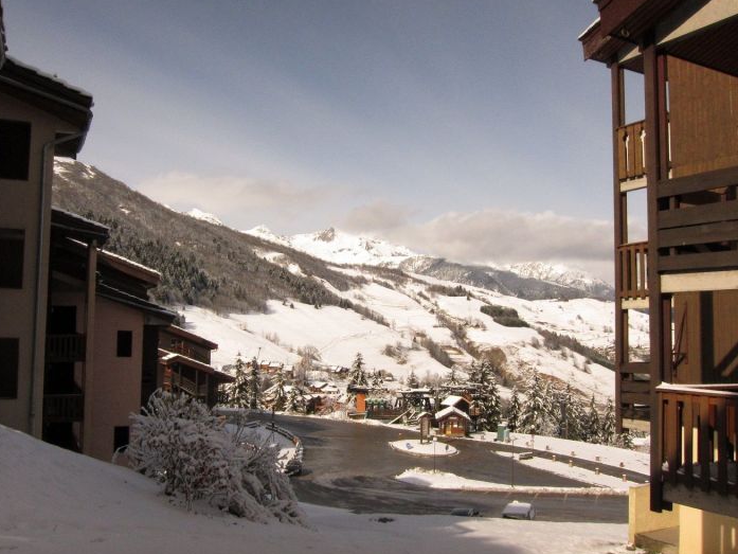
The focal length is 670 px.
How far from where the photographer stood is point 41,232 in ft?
54.3

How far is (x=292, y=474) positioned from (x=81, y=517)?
2889 centimetres

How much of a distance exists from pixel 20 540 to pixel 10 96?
12.7 metres

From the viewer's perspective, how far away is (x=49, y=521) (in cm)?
894

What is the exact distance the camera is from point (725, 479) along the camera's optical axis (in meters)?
7.54

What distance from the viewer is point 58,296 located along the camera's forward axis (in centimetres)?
2108

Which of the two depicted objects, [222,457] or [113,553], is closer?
[113,553]

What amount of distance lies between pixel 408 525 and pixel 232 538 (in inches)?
368

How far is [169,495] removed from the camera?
521 inches

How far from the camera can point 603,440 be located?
239 ft

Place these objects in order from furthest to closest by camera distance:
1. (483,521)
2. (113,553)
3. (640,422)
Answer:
(483,521)
(640,422)
(113,553)

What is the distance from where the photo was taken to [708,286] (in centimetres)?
829

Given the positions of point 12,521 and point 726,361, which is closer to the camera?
point 12,521

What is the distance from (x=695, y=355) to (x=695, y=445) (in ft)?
5.15

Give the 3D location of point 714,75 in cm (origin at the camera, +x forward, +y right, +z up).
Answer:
(1256, 636, 371)

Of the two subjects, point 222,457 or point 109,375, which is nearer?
point 222,457

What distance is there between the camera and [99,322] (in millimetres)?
23251

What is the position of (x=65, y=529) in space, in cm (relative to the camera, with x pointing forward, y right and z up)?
(878, -403, -334)

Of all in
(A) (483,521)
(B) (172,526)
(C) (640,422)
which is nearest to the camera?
(B) (172,526)

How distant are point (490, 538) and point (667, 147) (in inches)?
425

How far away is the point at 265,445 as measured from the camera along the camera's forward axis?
15.2 metres

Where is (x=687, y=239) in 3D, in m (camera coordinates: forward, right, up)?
(8.37, 3.91, 0.46)

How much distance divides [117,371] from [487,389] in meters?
51.8
